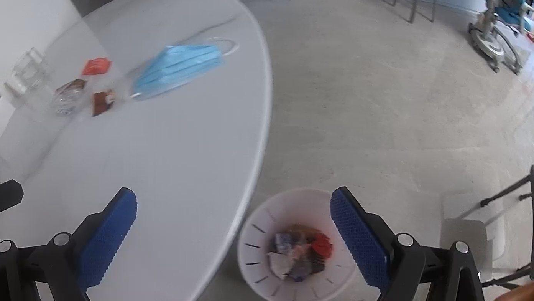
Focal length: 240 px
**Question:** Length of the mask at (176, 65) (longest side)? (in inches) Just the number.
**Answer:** 6

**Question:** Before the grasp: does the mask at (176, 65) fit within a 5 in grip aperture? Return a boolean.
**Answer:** True

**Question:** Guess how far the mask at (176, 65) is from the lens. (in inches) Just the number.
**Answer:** 15

